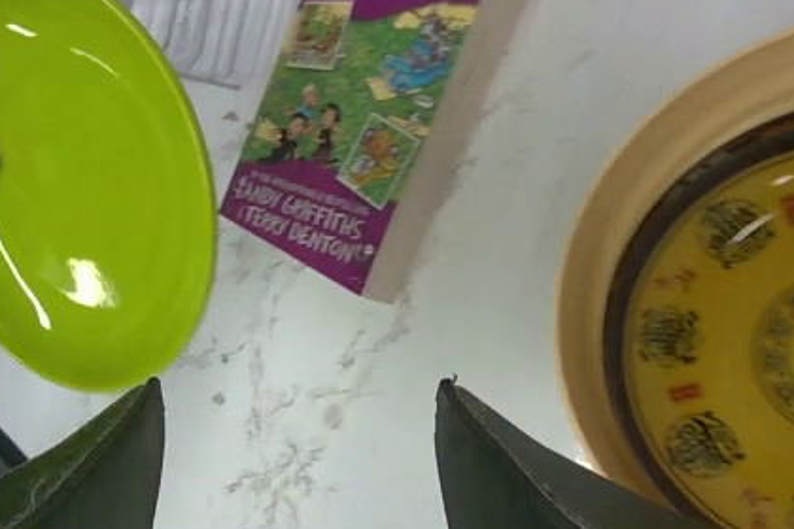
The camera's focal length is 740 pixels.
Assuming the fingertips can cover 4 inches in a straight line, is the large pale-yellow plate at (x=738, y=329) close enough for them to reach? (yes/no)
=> no
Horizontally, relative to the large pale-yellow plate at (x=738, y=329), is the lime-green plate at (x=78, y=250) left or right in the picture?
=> left
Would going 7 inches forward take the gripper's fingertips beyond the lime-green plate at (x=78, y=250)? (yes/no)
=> yes
